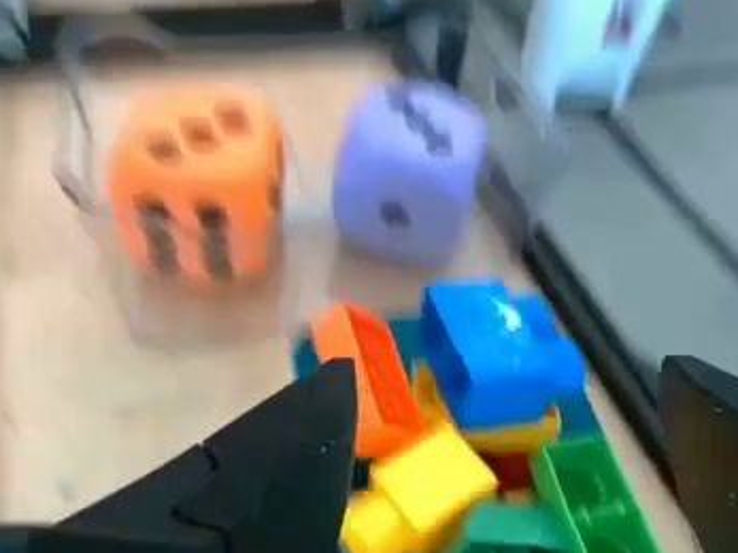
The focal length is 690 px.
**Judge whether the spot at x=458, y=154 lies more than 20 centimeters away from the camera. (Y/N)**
Y

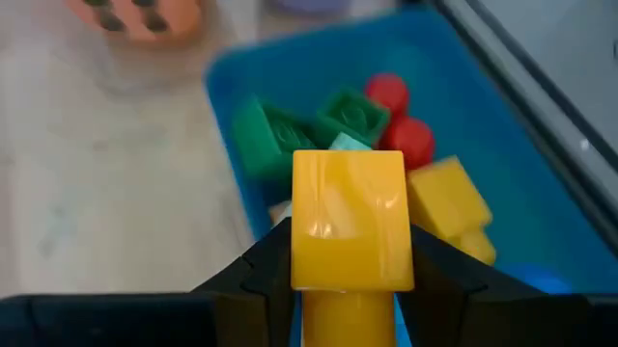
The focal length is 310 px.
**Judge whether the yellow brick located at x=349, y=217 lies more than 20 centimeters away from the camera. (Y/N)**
N

